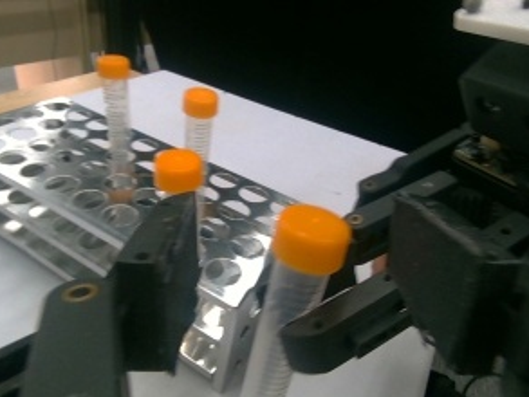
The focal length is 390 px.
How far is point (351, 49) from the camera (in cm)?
103.6
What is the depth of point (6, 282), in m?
0.259
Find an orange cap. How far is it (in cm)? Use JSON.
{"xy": [311, 237], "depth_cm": 10.3}
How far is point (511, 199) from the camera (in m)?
0.141
